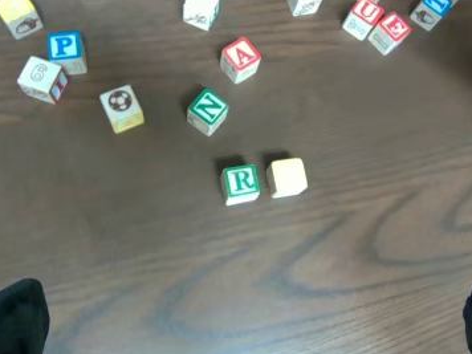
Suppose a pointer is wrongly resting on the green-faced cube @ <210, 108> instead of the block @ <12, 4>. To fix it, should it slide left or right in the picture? left
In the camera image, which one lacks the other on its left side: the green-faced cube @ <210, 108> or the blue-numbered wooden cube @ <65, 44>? the blue-numbered wooden cube
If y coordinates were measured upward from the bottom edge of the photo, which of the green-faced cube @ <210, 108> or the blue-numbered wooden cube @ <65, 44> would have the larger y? the blue-numbered wooden cube
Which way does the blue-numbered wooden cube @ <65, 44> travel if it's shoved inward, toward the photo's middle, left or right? right
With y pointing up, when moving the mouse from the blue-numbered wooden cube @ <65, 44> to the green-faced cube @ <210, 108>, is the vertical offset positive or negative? negative
